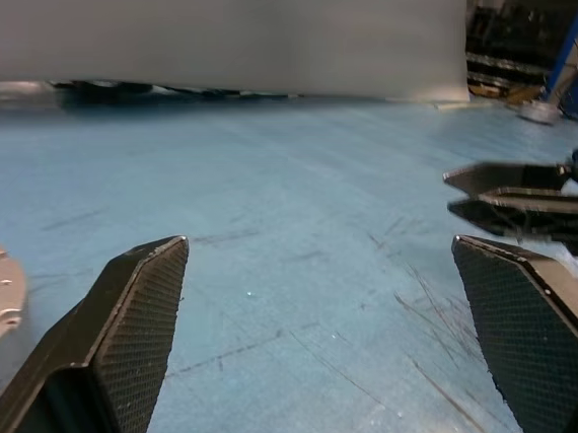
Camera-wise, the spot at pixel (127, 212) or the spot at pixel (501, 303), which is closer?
The spot at pixel (501, 303) is closest.
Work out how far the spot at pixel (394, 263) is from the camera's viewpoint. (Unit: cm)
Approximately 27.3cm.
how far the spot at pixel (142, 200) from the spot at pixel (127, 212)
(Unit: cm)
roughly 2.3cm
